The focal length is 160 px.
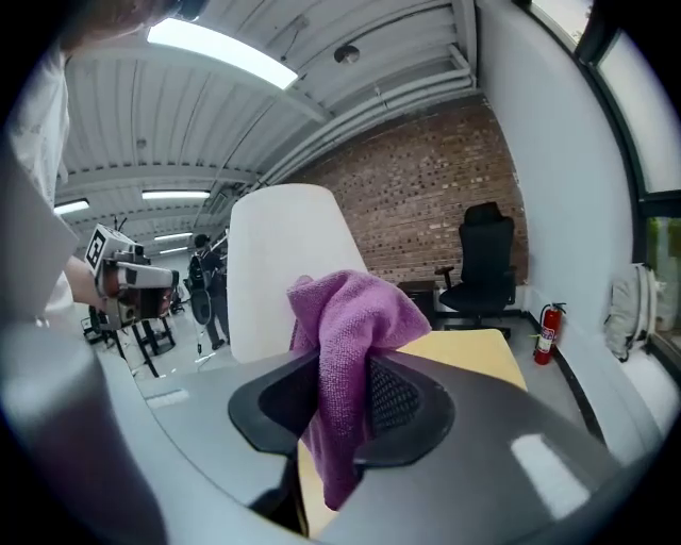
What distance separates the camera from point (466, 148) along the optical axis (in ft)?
3.910

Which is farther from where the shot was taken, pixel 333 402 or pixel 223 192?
pixel 223 192

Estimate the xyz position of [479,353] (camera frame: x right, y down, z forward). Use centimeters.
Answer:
(32.4, 20.2, 28.4)

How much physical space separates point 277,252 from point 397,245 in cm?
190.3

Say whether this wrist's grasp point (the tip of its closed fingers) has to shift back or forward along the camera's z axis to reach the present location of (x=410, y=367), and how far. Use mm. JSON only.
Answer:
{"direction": "back", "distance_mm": 36}

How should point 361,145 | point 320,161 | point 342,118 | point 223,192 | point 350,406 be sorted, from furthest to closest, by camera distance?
point 223,192 > point 320,161 > point 361,145 > point 342,118 > point 350,406

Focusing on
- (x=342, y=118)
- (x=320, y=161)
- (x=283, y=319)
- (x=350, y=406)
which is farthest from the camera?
(x=320, y=161)

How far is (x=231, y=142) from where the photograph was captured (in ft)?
5.563

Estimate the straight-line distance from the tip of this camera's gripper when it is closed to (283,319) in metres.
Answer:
0.045

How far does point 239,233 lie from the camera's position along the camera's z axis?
0.143 metres

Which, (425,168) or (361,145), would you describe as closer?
(425,168)

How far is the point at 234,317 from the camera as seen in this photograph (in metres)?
0.137

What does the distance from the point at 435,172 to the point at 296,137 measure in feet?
6.897

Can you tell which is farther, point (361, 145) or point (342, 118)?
point (361, 145)

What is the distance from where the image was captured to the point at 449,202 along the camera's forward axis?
145.2cm

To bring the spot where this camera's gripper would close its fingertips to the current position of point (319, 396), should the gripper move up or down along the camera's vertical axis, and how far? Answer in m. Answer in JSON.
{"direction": "down", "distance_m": 0.028}

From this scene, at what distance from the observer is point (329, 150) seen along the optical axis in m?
2.085

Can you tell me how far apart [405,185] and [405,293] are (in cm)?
121.2

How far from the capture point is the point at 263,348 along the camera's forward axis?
0.121 m

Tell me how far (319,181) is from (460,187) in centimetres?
190.5

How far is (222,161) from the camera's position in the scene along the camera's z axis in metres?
2.030

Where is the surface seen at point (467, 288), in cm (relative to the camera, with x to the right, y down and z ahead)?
(106.4, 17.4, 115.9)

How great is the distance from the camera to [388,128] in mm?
1574

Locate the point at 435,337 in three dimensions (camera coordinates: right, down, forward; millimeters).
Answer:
(266, 198, 401)

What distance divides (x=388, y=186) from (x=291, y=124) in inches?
64.61

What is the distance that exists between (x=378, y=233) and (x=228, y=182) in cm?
319.1

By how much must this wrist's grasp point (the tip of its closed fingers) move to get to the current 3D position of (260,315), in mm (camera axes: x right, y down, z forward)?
(-65, -12, 22)
